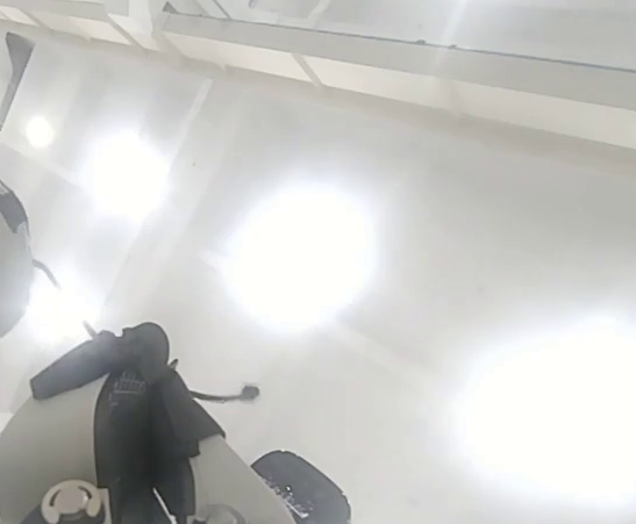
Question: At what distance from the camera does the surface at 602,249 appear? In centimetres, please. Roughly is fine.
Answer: 282 centimetres

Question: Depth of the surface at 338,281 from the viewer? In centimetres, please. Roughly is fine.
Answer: 317 centimetres

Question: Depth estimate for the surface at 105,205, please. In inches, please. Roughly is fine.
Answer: 171 inches

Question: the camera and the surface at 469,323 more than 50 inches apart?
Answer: yes

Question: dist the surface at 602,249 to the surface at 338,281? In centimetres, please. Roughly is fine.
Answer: 114 centimetres

